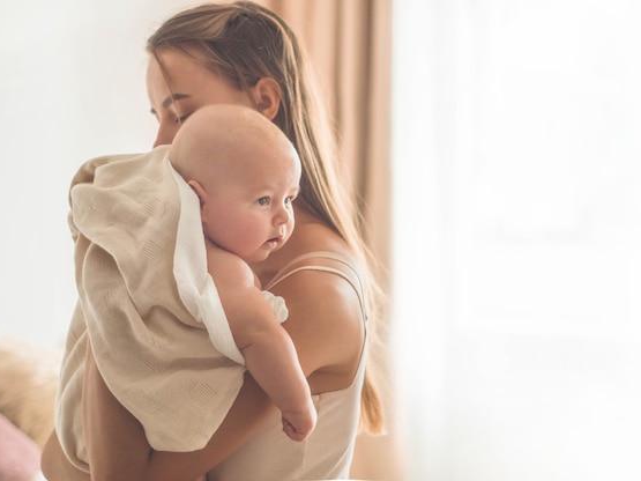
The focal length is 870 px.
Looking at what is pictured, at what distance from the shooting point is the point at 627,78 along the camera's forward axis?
2.58 metres

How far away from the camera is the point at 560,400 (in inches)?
104

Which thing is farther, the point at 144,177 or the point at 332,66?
the point at 332,66

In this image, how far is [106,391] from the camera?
1.00m

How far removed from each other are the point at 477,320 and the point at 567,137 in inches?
25.2

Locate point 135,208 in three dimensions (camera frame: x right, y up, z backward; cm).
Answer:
(-21, 4, -101)

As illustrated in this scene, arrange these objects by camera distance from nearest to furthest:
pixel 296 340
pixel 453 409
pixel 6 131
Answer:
1. pixel 296 340
2. pixel 6 131
3. pixel 453 409

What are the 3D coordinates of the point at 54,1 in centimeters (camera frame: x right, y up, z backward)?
(-76, 68, -251)

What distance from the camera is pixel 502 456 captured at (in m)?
2.73

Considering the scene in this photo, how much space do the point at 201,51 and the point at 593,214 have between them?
5.66 ft

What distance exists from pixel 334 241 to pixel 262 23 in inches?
13.8

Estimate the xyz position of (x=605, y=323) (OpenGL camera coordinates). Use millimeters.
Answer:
(854, -247, -2604)

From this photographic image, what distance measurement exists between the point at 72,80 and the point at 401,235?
3.72 ft

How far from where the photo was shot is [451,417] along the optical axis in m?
2.82

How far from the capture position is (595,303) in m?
2.62

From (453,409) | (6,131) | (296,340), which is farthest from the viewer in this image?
(453,409)

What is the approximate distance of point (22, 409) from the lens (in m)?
2.10

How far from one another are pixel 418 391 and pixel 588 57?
1.18 meters

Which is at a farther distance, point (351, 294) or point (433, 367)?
point (433, 367)

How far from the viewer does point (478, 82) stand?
2766 millimetres

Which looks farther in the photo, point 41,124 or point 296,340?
point 41,124

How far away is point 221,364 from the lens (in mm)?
969

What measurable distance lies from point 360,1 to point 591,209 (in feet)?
3.30
